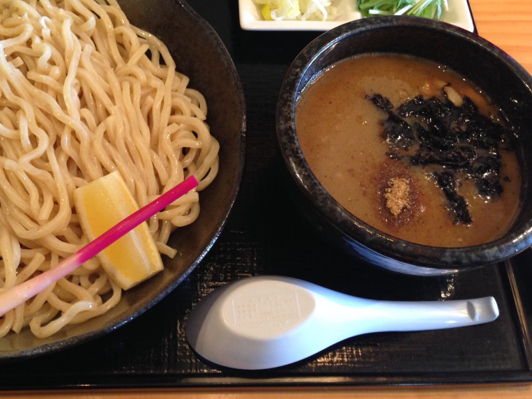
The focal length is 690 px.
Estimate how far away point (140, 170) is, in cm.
37.6
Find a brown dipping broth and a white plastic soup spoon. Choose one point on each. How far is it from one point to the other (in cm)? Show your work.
Brown dipping broth: pixel (381, 176), depth ≈ 34.4 cm
White plastic soup spoon: pixel (307, 321), depth ≈ 33.3 cm
Gap in the image plane ≈ 8.0 cm
Depth gap = 34.4 - 33.3 = 1.1 cm
Straight-line distance = sqrt(gap in the image plane^2 + depth gap^2) = sqrt(8.0^2 + 1.1^2) = 8.1 cm
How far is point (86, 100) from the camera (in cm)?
38.8
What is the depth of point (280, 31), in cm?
44.6
